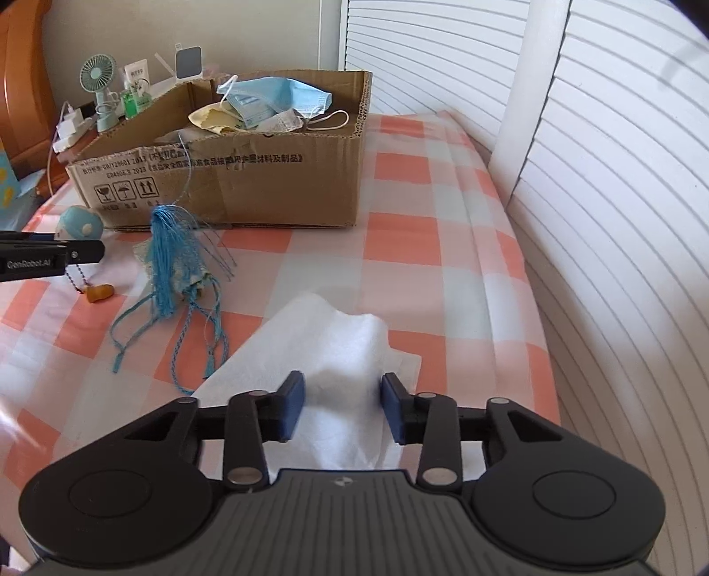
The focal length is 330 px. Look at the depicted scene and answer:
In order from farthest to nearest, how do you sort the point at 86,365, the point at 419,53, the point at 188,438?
the point at 419,53 > the point at 86,365 > the point at 188,438

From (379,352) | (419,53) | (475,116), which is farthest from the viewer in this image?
(419,53)

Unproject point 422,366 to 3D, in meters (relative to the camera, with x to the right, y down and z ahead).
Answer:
(0.044, 0.034, 0.176)

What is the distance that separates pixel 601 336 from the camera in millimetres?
241

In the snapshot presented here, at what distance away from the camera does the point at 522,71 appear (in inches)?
9.33

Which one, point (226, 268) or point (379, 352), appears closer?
point (379, 352)

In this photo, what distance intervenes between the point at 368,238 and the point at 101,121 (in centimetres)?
81.3

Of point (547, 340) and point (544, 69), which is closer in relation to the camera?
point (544, 69)

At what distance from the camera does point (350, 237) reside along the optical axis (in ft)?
0.794

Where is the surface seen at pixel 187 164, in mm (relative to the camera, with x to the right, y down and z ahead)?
(-109, -98, 199)

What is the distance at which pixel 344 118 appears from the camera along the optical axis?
35.6cm

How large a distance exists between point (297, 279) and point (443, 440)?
165 mm

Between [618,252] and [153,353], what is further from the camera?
[618,252]

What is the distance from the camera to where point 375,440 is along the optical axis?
12.2 cm

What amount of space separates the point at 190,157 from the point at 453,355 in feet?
0.698

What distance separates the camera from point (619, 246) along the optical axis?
0.204 m

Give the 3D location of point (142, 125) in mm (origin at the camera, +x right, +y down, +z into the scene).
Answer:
(-226, -202, 282)

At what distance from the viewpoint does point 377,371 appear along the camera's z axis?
132mm

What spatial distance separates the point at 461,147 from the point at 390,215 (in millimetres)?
191

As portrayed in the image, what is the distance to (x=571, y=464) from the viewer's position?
0.165ft

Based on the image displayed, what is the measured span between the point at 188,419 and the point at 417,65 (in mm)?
637

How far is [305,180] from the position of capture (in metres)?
0.209

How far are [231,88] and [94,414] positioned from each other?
341mm
